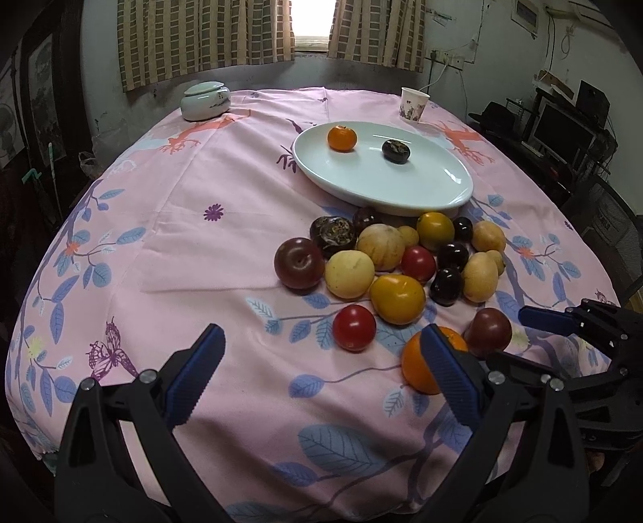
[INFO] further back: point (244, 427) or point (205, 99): point (205, 99)
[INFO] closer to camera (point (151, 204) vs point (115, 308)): point (115, 308)
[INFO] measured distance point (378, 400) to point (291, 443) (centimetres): 5.9
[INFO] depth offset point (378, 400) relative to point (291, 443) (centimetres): 2.2
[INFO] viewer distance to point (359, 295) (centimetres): 18.5
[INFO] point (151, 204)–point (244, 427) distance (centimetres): 28.5
